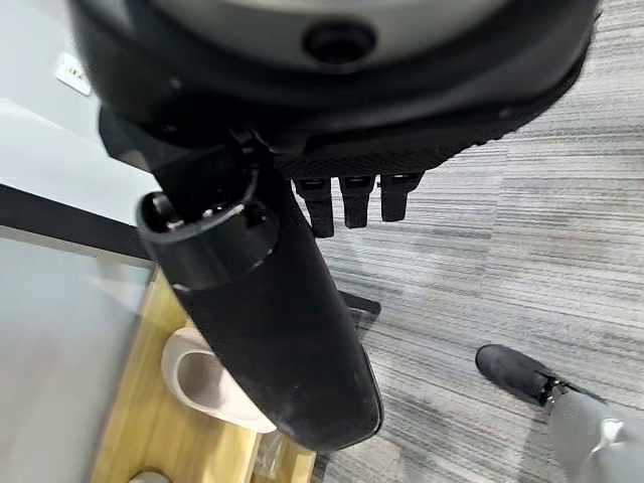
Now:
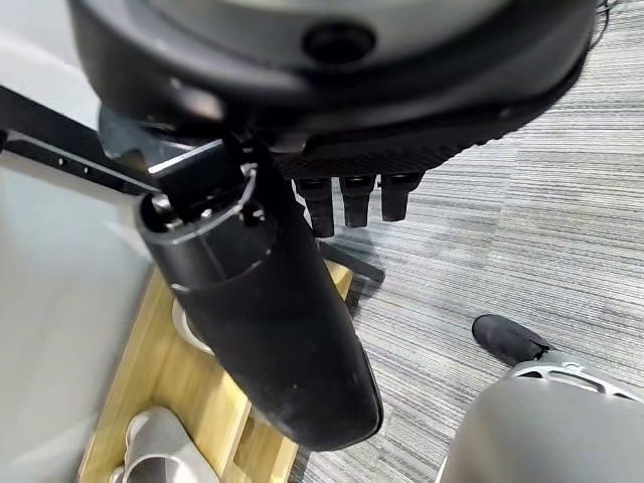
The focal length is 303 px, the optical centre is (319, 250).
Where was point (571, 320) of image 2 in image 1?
[573, 347]
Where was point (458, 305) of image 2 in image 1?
[458, 336]
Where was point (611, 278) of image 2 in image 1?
[608, 302]
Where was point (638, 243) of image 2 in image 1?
[630, 265]
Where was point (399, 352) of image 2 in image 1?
[403, 388]
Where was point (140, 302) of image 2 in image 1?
[126, 360]
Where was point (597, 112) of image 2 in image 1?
[575, 138]
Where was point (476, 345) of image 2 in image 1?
[481, 377]
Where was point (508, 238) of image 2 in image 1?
[501, 265]
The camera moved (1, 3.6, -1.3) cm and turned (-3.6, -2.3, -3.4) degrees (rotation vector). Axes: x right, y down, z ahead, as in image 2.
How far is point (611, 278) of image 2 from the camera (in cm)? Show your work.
Match in image 1: (608, 302)
Lens distortion: small
With the camera's turn undone = (608, 302) rotated by (3.6, 2.3, 3.4) degrees = (626, 302)
Disparity in y = 302 - 278 = 24 px
Pixels from centre = 302 - 250 = 52 px
Depth = (focal length * move down - pixels from centre * move ahead) / disparity = (303 * 3.6 - 52 * (-1.3)) / 24 = (1090.8 - (-67.6)) / 24 = 1158.4 / 24 = 48.3 cm
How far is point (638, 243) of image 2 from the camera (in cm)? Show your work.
Match in image 1: (630, 265)
Lens distortion: small
With the camera's turn undone = (630, 265) rotated by (3.6, 2.3, 3.4) degrees = (654, 266)
Disparity in y = 266 - 243 = 23 px
Pixels from centre = 266 - 250 = 16 px
Depth = (focal length * move down - pixels from centre * move ahead) / disparity = (303 * 3.6 - 16 * (-1.3)) / 23 = (1090.8 - (-20.8)) / 23 = 1111.6 / 23 = 48.3 cm
